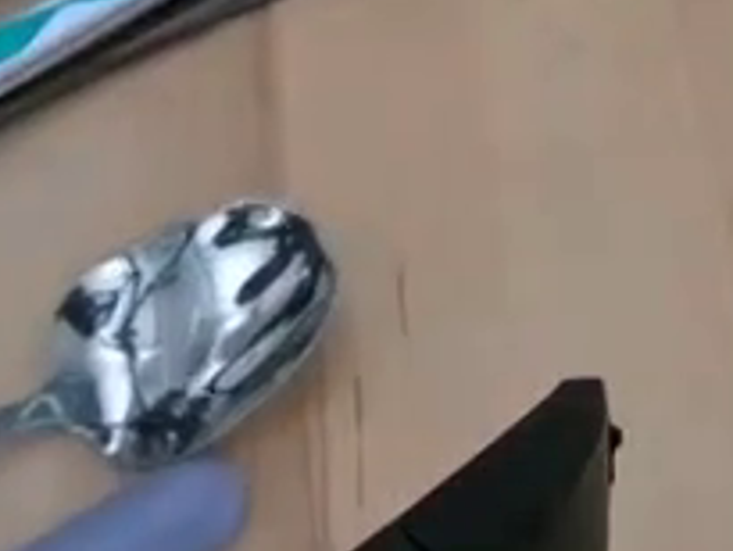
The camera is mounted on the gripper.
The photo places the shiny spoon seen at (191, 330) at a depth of 0.227 m.
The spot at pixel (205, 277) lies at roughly 0.229 m from the camera.
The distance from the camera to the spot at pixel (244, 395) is 0.227 m.
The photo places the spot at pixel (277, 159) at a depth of 0.259 m.
